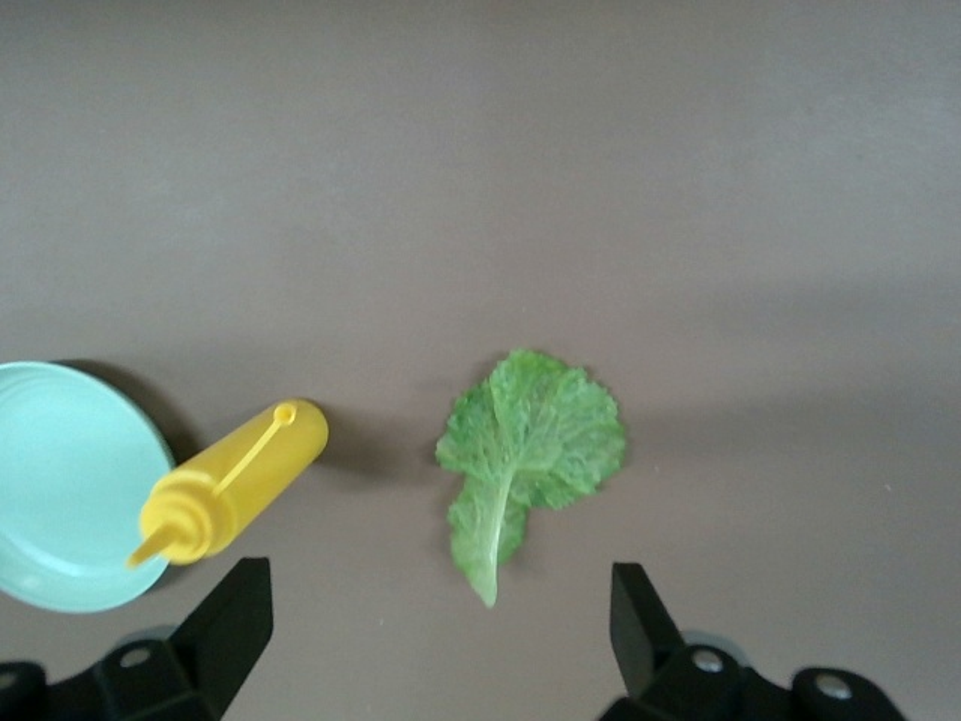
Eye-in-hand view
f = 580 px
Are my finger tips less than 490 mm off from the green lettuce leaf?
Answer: Yes.
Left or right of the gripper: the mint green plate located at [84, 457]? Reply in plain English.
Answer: Hmm, left.
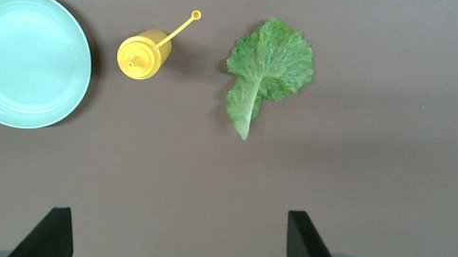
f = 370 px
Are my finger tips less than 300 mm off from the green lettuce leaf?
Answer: No.
